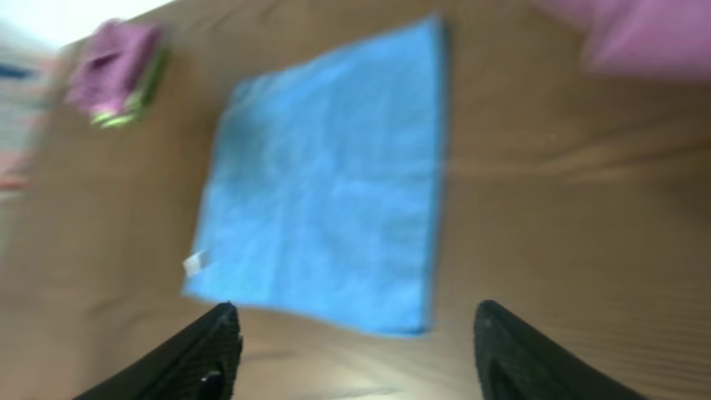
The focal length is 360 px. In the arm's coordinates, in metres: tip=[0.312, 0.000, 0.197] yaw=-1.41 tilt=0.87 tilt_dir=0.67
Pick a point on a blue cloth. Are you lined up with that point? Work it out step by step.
Blue cloth: pixel (317, 235)
Going straight down, the gripper lands at: (494, 318)
Offset right in the picture ≈ -0.162 m
Offset up in the picture ≈ 0.078 m
Picture right, in the arm's axes = (cos(yaw), sin(yaw)) = (cos(-1.41), sin(-1.41)) = (0.160, -0.987)
Picture up, in the arm's axes = (-sin(yaw), cos(yaw)) = (0.987, 0.160)
Move = offset right · picture right + offset up · picture up = -0.162 · (0.160, -0.987) + 0.078 · (0.987, 0.160) = (0.051, 0.172) m
Target = tip + move = (0.312, 0.000) + (0.051, 0.172) = (0.363, 0.172) m
Length of the move = √(0.051² + 0.172²) = 0.179 m
Lined up (within 0.02 m)? 0.179 ≥ 0.02, so no
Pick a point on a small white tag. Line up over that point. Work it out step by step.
Small white tag: pixel (193, 262)
Going straight down, the gripper lands at: (494, 318)
Offset right in the picture ≈ -0.351 m
Offset up in the picture ≈ 0.061 m
Picture right, in the arm's axes = (cos(yaw), sin(yaw)) = (cos(-1.41), sin(-1.41)) = (0.160, -0.987)
Picture up, in the arm's axes = (-sin(yaw), cos(yaw)) = (0.987, 0.160)
Move = offset right · picture right + offset up · picture up = -0.351 · (0.160, -0.987) + 0.061 · (0.987, 0.160) = (0.004, 0.356) m
Target = tip + move = (0.312, 0.000) + (0.004, 0.356) = (0.316, 0.356) m
Length of the move = √(0.004² + 0.356²) = 0.356 m
Lined up before moving (within 0.02 m)? 0.356 ≥ 0.02, so no
